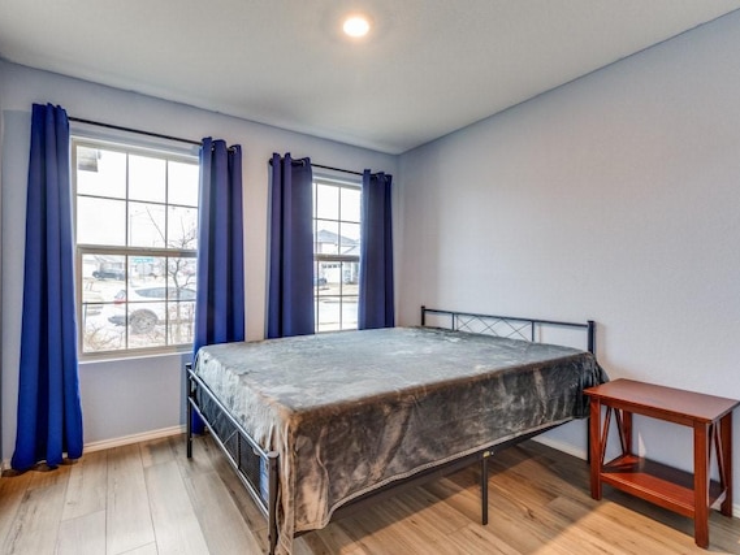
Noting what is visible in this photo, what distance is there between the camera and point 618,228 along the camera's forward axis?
8.27 feet

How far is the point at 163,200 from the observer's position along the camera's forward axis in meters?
2.93

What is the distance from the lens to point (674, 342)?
7.48 ft

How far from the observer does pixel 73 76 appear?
2.50m

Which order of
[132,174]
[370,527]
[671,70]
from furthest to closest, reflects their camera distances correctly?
[132,174]
[671,70]
[370,527]

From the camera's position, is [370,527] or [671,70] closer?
[370,527]

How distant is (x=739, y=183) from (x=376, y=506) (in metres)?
2.51

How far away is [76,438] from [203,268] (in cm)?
135

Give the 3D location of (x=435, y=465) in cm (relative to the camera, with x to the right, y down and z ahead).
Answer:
(29, 86, 178)

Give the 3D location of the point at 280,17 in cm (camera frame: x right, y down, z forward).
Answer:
(-47, -134, 199)

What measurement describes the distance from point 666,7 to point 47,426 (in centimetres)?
420

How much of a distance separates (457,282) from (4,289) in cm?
332

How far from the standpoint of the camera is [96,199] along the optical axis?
8.73ft

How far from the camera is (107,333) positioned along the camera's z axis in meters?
2.70

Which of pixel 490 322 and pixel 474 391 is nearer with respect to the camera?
pixel 474 391

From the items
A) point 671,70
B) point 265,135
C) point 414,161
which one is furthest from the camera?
point 414,161

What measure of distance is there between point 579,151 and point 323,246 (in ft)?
7.40

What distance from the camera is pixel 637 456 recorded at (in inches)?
94.3

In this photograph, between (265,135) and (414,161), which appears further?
(414,161)

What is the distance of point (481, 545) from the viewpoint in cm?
180

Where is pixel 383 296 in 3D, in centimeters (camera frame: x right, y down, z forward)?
(13, 20, 402)

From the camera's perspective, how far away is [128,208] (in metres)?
2.78

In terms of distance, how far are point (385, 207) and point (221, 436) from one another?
272 cm
